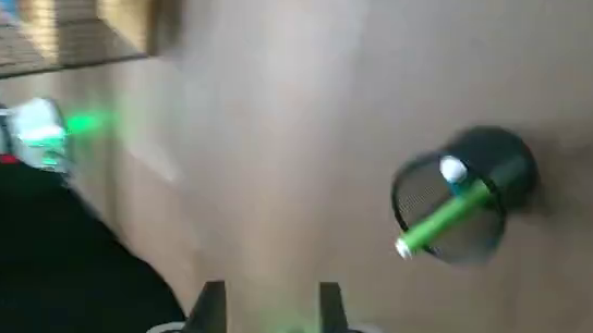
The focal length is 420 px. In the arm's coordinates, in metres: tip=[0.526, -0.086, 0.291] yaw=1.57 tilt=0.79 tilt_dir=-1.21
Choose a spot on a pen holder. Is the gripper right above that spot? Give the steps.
Pen holder: pixel (465, 194)
Where the gripper would land: (522, 124)
Error right in the image ≈ -0.005 m
Error up in the image ≈ -0.031 m
Image right, in the arm's axes = (cos(yaw), sin(yaw)) = (cos(1.57), sin(1.57)) = (0.001, 1.000)
Image up, in the arm's axes = (-sin(yaw), cos(yaw)) = (-1.000, 0.001)
Move = error right · image right + error up · image up = -0.005 · (0.001, 1.000) + (-0.031) · (-1.000, 0.001) = (0.031, -0.005) m
Goal = tip + move = (0.526, -0.086) + (0.031, -0.005) = (0.557, -0.091) m
Length of the move = √(0.031² + (-0.005)²) = 0.031 m
Lined up (within 0.02 m)? 0.031 ≥ 0.02, so no
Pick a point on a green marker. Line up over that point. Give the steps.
Green marker: pixel (440, 217)
Where the gripper would land: (522, 124)
Error right in the image ≈ -0.020 m
Error up in the image ≈ -0.056 m
Image right, in the arm's axes = (cos(yaw), sin(yaw)) = (cos(1.57), sin(1.57)) = (0.001, 1.000)
Image up, in the arm's axes = (-sin(yaw), cos(yaw)) = (-1.000, 0.001)
Move = error right · image right + error up · image up = -0.020 · (0.001, 1.000) + (-0.056) · (-1.000, 0.001) = (0.056, -0.020) m
Goal = tip + move = (0.526, -0.086) + (0.056, -0.020) = (0.582, -0.106) m
Length of the move = √(0.056² + (-0.020)²) = 0.059 m
Lined up before the move (within 0.02 m)? 0.059 ≥ 0.02, so no
